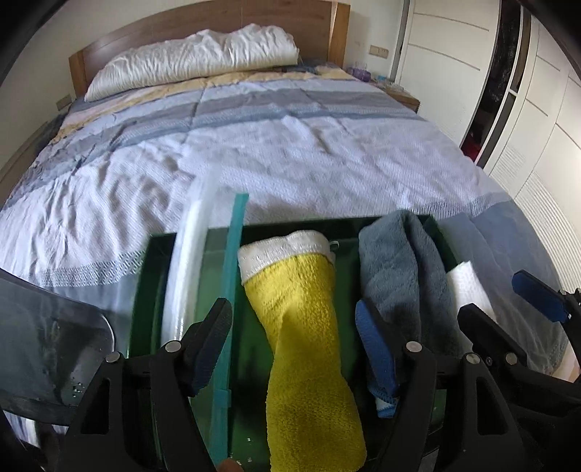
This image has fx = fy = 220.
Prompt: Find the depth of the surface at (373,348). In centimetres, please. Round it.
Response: 9 centimetres

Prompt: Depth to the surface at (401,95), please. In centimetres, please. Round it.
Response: 101 centimetres

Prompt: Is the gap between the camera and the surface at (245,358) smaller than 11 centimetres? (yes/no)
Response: no

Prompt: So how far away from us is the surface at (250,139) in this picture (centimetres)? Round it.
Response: 35 centimetres

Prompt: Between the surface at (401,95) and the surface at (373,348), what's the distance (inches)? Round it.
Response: 58 inches

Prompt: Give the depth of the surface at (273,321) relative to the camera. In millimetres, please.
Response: 148 millimetres

